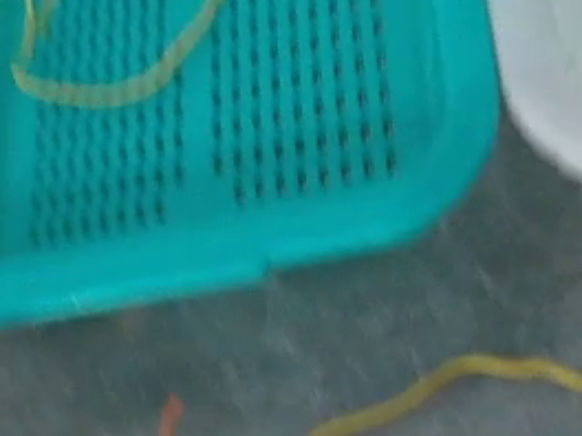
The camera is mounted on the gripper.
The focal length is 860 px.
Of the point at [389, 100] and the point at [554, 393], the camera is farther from the point at [389, 100].
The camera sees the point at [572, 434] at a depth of 274 mm.
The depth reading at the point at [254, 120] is 358 mm.
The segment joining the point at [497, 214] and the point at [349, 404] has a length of 86 mm.
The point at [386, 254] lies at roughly 319 mm from the camera.
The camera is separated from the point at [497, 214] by 309 mm.
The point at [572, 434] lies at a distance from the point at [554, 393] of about 14 mm.
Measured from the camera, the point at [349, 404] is 304 mm away.
